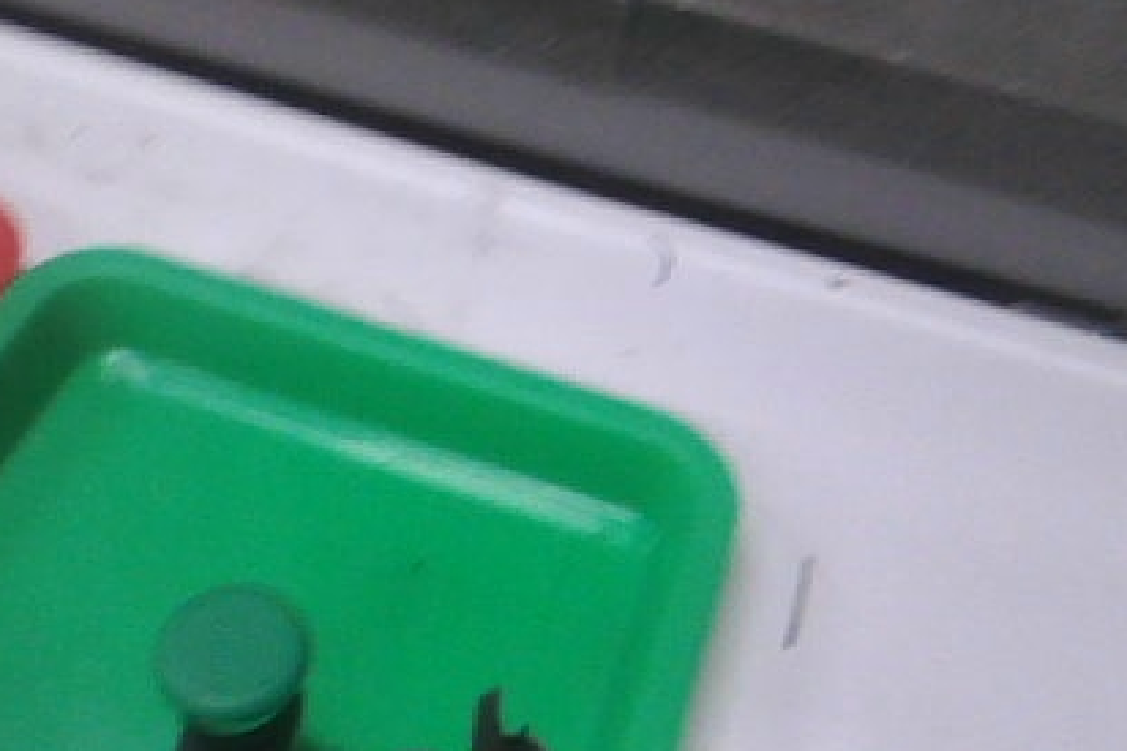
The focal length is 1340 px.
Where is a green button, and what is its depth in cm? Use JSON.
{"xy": [236, 648], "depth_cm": 32.8}
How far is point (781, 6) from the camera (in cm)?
48.8
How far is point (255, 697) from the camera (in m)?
0.320
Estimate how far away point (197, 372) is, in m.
0.482
